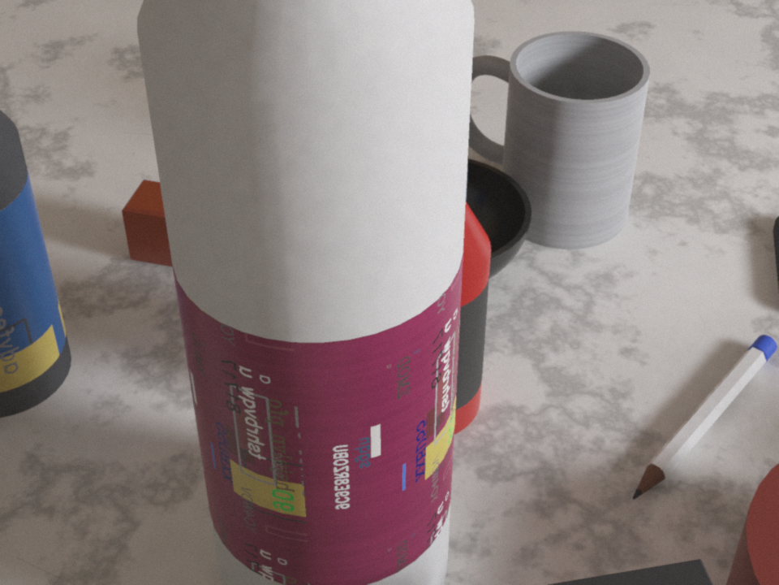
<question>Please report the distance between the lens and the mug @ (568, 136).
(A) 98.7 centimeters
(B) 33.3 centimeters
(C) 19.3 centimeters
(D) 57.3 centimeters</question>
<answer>D</answer>
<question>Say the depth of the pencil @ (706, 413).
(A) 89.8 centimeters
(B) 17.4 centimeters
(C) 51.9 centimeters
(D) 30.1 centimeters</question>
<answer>C</answer>
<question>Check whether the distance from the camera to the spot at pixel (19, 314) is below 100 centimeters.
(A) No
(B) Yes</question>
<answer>B</answer>
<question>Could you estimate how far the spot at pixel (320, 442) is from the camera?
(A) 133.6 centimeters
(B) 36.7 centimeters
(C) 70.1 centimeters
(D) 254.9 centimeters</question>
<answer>B</answer>
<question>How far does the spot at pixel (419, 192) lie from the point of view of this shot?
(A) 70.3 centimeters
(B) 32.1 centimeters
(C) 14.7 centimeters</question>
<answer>B</answer>
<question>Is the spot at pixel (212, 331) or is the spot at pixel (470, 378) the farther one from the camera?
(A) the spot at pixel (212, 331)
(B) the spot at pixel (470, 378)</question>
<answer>B</answer>
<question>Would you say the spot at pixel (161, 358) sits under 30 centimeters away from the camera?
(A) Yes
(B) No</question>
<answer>B</answer>
